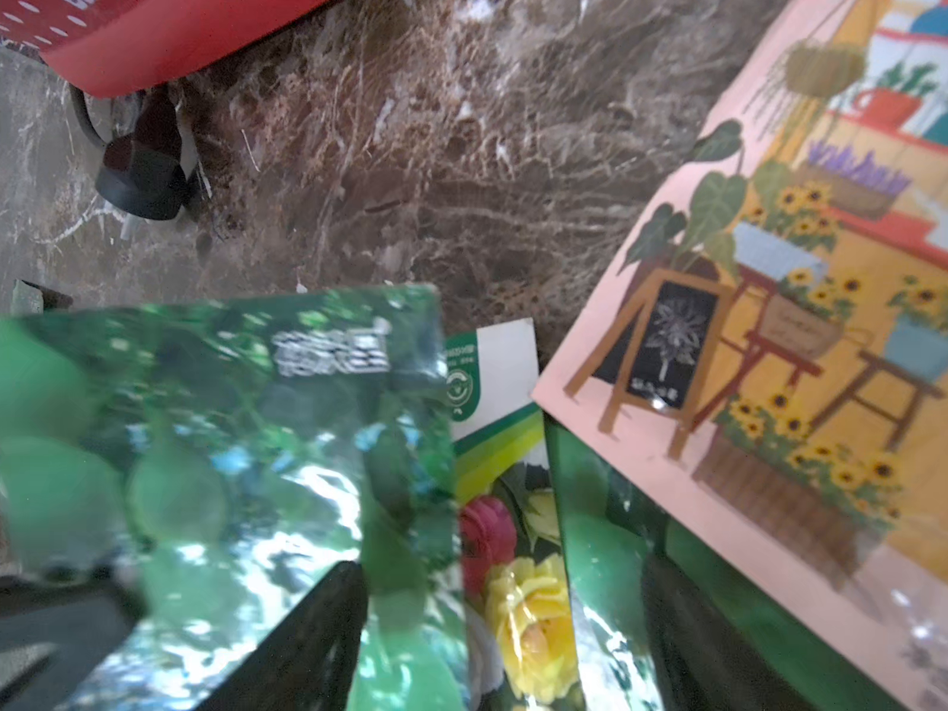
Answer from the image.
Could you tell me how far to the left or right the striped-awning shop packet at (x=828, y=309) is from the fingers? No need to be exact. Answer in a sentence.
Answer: The lateral offset of the striped-awning shop packet at (x=828, y=309) from the gripper fingertips is 0.06 metres to the right.
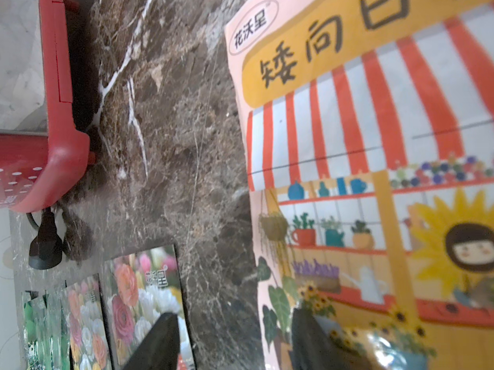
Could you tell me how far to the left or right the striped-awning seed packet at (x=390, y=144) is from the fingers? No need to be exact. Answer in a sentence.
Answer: The lateral offset of the striped-awning seed packet at (x=390, y=144) from the gripper fingertips is 0.04 metres to the right.
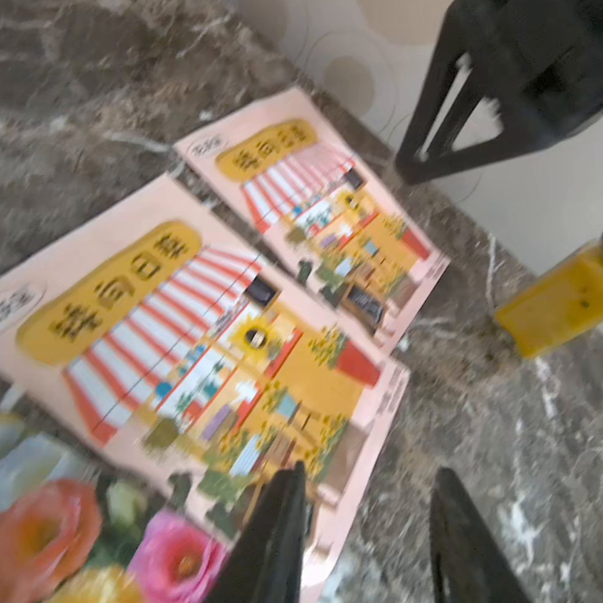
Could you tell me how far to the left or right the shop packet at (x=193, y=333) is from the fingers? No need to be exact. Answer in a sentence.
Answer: The lateral offset of the shop packet at (x=193, y=333) from the gripper fingertips is 0.08 metres to the left.
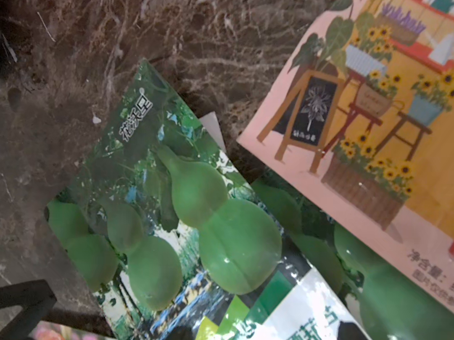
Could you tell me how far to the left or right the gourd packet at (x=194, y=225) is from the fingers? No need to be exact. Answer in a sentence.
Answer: The lateral offset of the gourd packet at (x=194, y=225) from the gripper fingertips is 0.04 metres to the left.
